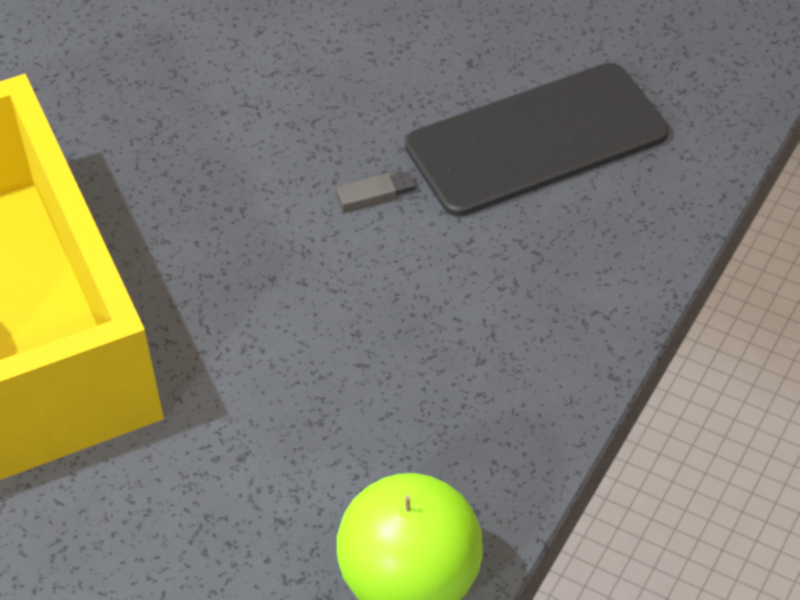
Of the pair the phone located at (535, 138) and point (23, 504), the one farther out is the phone located at (535, 138).
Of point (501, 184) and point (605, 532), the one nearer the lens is point (501, 184).
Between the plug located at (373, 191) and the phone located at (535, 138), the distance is 4.0 inches.
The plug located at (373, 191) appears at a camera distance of 41.1 inches.
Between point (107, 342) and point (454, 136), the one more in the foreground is point (107, 342).
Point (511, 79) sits 43.8 inches from the camera.
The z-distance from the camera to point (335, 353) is 38.7 inches.
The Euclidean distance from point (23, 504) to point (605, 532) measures 43.1 inches.
